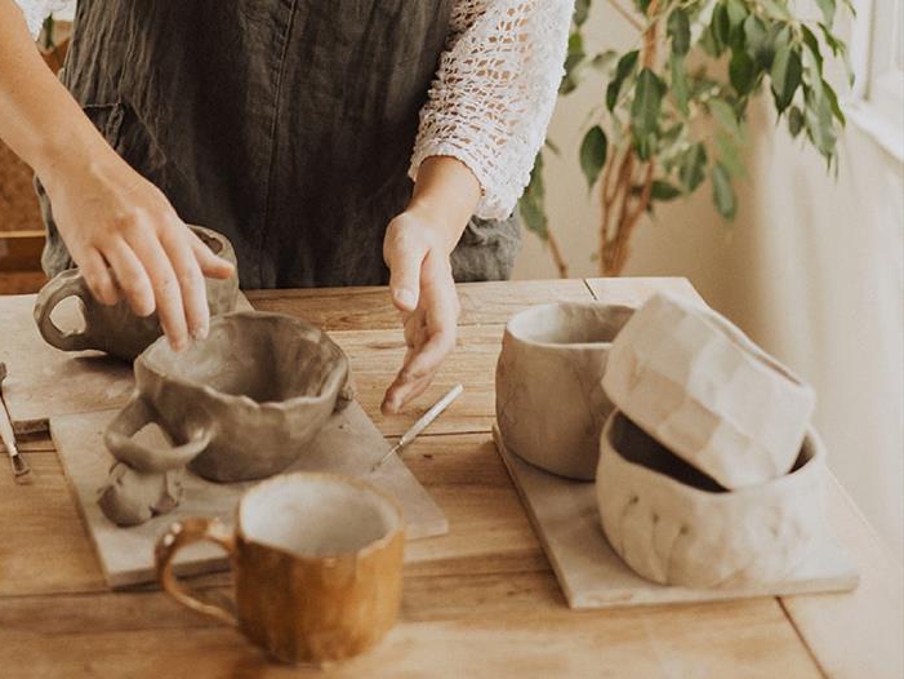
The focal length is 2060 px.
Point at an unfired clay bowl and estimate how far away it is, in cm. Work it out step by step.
Location: (225, 407)
Endpoints: (101, 502), (333, 342)
Size in pixels = √((333 - 101)² + (502 - 342)²) = 282 px
Physical size ≈ 16.9 cm
Distance from the camera = focal length × physical size / size in pixels = 2060 × 16.9 / 282 = 123.5 cm
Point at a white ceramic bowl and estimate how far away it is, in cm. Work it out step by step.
Location: (704, 514)
Endpoints: (599, 493), (820, 529)
Size in pixels = √((820 - 599)² + (529 - 493)²) = 224 px
Physical size ≈ 12.5 cm
Distance from the camera = focal length × physical size / size in pixels = 2060 × 12.5 / 224 = 115.0 cm
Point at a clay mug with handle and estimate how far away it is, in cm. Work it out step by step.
Location: (302, 566)
Endpoints: (155, 560), (400, 571)
Size in pixels = √((400 - 155)² + (571 - 560)²) = 245 px
Physical size ≈ 13.1 cm
Distance from the camera = focal length × physical size / size in pixels = 2060 × 13.1 / 245 = 110.1 cm
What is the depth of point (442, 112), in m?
1.564
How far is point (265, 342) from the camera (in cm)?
131.9
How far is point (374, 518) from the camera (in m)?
1.129
